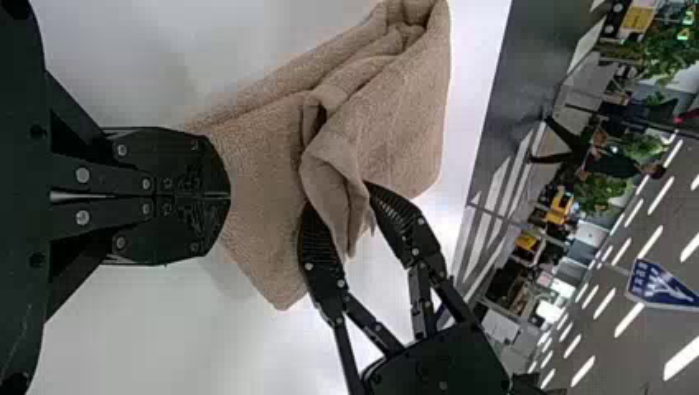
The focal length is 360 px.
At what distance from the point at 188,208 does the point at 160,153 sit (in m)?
0.031

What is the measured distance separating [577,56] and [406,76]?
261.70 inches

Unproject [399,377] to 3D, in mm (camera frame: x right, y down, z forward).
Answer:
(30, 108, 211)

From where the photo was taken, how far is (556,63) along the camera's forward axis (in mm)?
4526

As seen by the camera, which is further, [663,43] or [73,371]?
[663,43]

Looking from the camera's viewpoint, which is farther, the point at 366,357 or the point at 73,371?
the point at 366,357

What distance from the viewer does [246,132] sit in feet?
0.669

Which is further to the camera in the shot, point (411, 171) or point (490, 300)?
point (490, 300)

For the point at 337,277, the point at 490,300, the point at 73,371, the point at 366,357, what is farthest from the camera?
the point at 490,300

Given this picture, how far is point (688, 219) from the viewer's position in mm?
5840

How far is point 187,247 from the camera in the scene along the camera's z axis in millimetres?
170

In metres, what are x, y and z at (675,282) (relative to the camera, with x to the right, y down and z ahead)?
(2.524, 0.672, 2.744)

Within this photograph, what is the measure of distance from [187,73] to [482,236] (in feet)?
17.900

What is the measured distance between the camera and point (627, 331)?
5.668 m

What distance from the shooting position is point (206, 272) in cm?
23.8

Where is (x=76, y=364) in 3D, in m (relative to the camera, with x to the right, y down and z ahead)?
(-0.146, 0.091, 0.189)

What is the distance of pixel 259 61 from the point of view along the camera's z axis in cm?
20.5

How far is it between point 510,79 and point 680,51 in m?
5.438

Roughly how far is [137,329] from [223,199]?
0.104 meters

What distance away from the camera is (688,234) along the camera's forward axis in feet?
18.317

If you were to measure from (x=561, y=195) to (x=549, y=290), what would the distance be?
7.524 feet

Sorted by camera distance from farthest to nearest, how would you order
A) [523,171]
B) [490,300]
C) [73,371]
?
[490,300], [523,171], [73,371]

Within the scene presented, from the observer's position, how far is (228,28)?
0.597ft
